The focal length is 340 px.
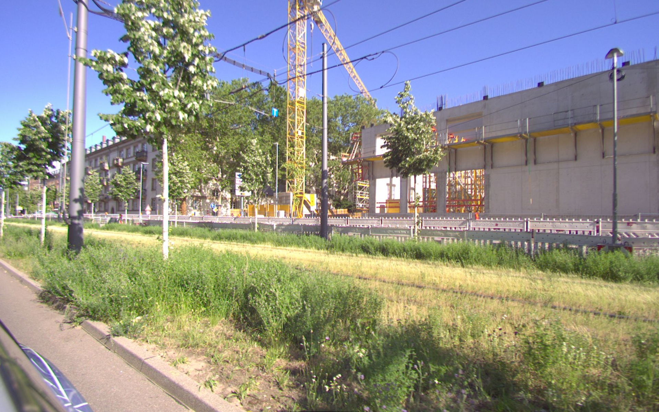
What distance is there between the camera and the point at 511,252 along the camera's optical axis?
10.2 meters

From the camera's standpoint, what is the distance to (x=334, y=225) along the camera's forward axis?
17.2m

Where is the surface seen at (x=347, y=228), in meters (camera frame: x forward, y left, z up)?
(16.62, -1.11, -1.10)

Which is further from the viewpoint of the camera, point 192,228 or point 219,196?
point 219,196

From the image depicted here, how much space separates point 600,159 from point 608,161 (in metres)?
0.44

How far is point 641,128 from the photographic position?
2134 centimetres

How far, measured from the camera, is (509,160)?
26.9 metres

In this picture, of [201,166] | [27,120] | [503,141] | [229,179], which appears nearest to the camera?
[27,120]

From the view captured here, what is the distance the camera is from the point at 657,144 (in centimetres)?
2066

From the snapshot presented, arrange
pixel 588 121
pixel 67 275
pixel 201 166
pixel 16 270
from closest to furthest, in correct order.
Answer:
pixel 67 275
pixel 16 270
pixel 588 121
pixel 201 166

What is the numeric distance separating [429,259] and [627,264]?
4.91m

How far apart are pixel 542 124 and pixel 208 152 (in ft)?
148

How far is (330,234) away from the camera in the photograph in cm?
1738

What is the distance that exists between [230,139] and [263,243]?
3721cm

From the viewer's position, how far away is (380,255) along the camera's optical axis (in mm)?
12346

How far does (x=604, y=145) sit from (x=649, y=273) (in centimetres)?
1906

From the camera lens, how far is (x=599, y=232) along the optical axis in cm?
1049

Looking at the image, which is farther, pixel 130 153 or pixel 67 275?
pixel 130 153

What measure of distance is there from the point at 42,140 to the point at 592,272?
17.7 metres

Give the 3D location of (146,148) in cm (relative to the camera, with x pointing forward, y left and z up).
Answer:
(5761, 2989, 928)

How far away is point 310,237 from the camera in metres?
16.2

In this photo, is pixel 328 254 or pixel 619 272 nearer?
pixel 619 272

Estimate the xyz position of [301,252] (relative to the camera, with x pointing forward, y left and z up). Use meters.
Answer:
(14.10, 0.94, -1.92)
